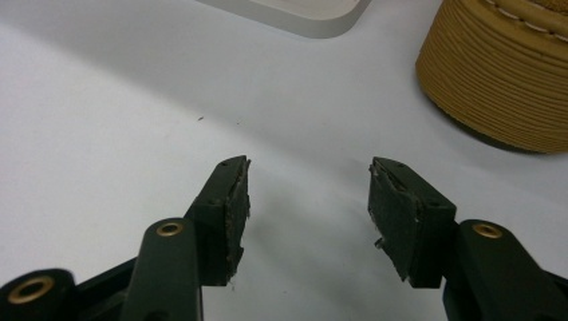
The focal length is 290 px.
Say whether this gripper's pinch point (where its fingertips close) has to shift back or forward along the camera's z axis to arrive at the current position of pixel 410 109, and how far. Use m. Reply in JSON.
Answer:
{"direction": "forward", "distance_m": 0.026}

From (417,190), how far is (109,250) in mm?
111

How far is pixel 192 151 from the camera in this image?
5.21 inches

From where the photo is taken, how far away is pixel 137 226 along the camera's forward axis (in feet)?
0.38

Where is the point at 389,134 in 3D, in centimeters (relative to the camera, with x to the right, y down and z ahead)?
(4.8, -1.2, 13.2)

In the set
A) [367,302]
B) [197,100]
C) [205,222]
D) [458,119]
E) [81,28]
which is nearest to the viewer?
[205,222]

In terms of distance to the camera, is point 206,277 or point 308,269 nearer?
point 206,277

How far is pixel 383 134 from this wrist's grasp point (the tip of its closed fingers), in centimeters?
4.5

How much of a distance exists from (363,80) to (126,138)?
0.12 meters

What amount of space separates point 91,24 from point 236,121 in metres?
0.13

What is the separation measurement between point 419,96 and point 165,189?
0.413 ft

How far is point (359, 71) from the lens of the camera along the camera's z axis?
152 millimetres

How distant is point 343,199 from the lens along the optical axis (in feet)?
0.39

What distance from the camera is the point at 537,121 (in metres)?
0.11

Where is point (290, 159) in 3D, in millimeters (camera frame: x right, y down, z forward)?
(3, 0, 128)

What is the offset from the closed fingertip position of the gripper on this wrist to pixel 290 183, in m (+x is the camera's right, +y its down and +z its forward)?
(-0.006, 0.003, 0.010)

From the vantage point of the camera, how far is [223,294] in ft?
0.34

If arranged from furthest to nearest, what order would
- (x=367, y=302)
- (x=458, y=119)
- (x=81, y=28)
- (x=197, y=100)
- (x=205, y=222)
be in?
(x=81, y=28) > (x=197, y=100) > (x=458, y=119) > (x=367, y=302) > (x=205, y=222)

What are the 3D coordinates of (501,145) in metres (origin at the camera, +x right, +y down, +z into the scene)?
(0.096, -0.007, 0.126)

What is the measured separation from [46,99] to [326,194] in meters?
0.15

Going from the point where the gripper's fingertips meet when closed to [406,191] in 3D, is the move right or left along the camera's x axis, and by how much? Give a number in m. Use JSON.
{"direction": "right", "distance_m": 0.022}

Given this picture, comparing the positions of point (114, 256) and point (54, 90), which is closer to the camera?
point (114, 256)

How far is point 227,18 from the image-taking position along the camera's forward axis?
0.18 meters

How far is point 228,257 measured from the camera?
6.9 cm

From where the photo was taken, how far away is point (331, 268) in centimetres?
10.5

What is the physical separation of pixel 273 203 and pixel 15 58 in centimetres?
17.9

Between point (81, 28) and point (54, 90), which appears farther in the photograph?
point (81, 28)
